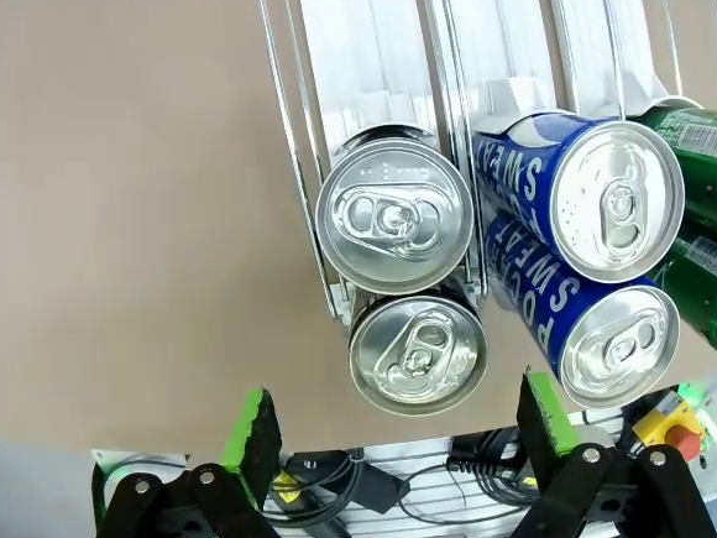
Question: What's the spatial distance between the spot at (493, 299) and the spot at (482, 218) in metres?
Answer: 0.065 meters

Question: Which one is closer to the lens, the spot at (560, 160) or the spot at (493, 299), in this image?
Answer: The spot at (560, 160)

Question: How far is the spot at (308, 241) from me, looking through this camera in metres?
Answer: 0.281 meters

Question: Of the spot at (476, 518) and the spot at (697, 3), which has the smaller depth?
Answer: The spot at (697, 3)

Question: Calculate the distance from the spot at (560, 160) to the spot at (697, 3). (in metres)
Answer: 0.251 meters

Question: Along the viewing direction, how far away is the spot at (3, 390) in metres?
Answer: 0.350 meters

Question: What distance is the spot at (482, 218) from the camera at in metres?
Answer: 0.250 meters

